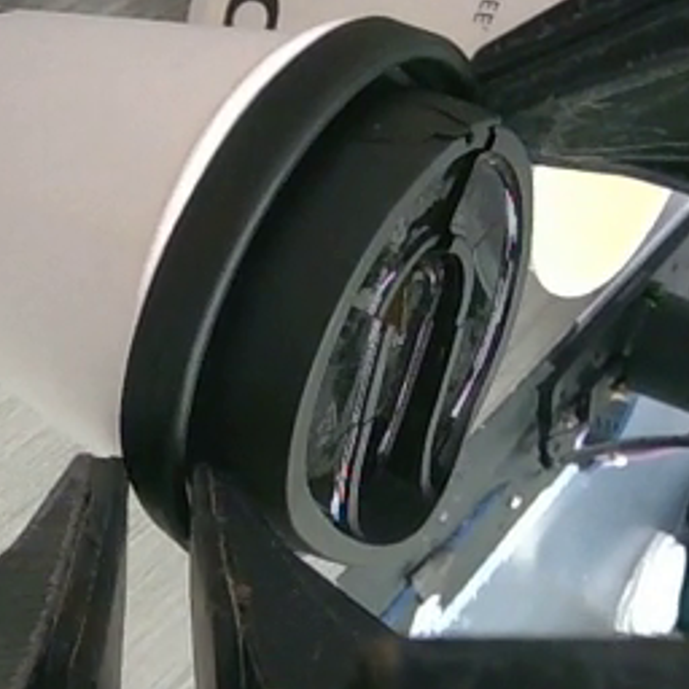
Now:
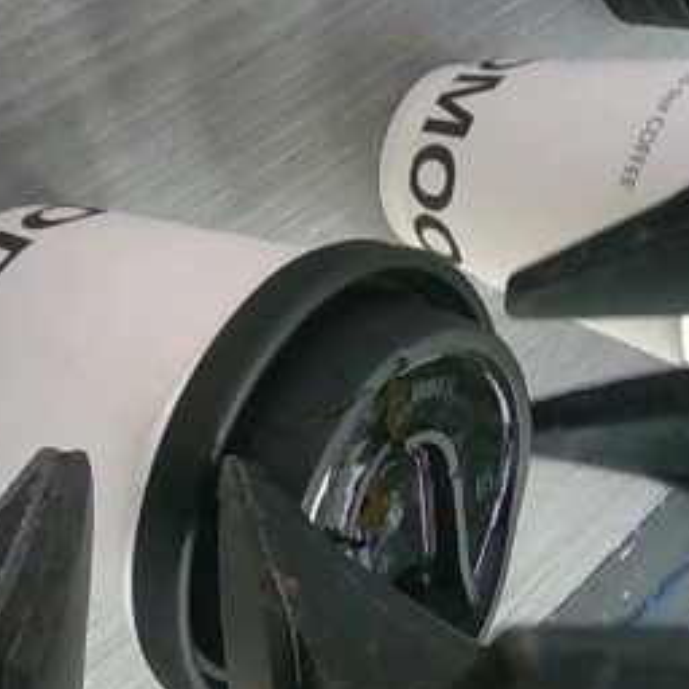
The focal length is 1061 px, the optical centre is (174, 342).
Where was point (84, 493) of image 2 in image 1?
moved
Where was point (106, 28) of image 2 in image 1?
out of view
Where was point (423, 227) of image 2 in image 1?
hidden
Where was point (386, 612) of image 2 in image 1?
on the gripper
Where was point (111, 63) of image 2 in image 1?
out of view
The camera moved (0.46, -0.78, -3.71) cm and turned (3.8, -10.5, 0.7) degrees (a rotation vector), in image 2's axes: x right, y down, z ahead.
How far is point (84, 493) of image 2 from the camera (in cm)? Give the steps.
Same point in image 1: it moved, so can't triangulate
Depth by eye ≈ 13.3 cm
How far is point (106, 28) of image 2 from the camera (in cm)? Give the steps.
Same point in image 1: out of view, so can't triangulate
Depth by eye ≈ 25.6 cm
